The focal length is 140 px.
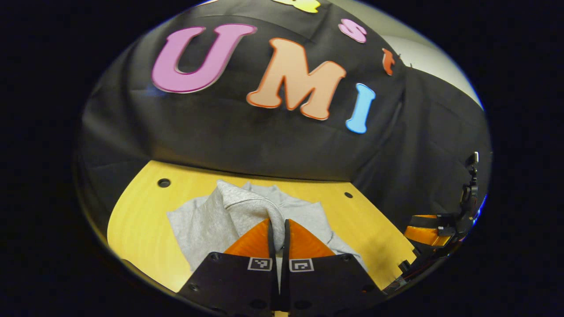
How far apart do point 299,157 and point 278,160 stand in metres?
0.08

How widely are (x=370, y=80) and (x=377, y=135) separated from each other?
0.32 metres

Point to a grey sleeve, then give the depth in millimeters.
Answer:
(246, 207), 146 millimeters

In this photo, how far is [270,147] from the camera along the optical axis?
1.616ft

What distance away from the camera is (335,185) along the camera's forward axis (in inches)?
26.01

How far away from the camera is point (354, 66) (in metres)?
0.40

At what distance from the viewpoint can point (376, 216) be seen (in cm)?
48.0

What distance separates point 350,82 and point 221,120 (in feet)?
1.68

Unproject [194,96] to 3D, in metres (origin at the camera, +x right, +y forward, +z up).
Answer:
(-0.265, 0.325, 0.223)

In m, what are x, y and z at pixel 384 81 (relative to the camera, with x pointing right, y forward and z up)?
(0.525, 0.458, 0.461)

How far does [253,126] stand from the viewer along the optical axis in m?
0.43

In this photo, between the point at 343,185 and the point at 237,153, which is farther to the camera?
the point at 343,185

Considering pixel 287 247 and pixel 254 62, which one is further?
pixel 254 62

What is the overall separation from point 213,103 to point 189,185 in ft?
0.99

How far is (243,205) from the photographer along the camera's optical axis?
0.15 m

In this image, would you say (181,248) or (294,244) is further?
(181,248)

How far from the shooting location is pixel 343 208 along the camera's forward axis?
50.0 centimetres

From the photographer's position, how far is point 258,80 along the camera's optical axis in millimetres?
355
